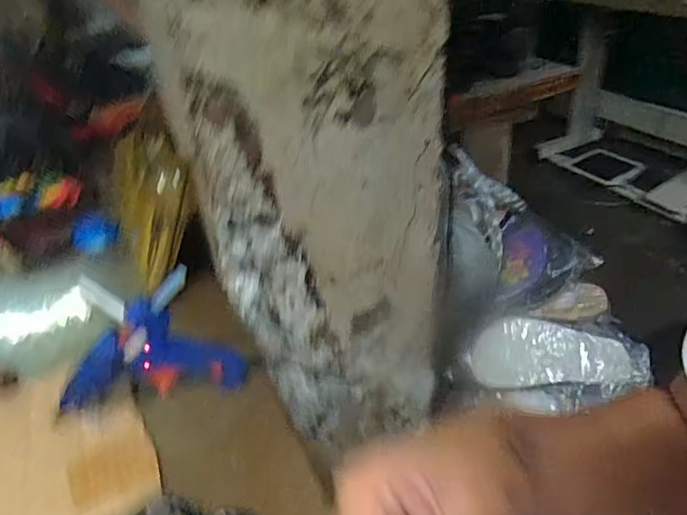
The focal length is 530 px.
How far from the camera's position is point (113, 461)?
37.9 centimetres

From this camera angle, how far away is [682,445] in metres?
0.286

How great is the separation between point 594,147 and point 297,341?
86.36 inches

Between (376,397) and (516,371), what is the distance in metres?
0.210

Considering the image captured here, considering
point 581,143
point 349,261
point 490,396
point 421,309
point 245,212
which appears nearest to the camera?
point 245,212

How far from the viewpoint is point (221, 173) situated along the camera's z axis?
0.419 meters

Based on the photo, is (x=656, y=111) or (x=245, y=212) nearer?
(x=245, y=212)

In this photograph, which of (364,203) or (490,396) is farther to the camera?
(490,396)

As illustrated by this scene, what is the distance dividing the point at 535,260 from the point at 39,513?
65.9 cm

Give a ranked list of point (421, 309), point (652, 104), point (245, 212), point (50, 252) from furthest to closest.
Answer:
point (652, 104) > point (50, 252) > point (421, 309) > point (245, 212)

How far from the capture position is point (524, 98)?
1.011 meters

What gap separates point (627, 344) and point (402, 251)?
44.5 centimetres

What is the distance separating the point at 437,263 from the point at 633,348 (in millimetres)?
394

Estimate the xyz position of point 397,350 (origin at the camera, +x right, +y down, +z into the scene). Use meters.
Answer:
(0.059, 0.102, 0.582)

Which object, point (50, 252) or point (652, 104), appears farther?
point (652, 104)

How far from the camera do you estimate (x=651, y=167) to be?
87.00 inches

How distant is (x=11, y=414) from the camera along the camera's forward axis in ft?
1.385

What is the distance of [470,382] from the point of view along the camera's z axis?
2.339 ft

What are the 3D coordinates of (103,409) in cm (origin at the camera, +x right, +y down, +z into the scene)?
(-18.6, 11.8, 41.0)

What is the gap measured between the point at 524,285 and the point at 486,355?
129mm

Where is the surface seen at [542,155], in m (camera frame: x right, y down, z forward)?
(0.873, -0.447, 2.318)

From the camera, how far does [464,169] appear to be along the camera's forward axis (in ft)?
2.263

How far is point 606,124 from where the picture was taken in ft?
8.005
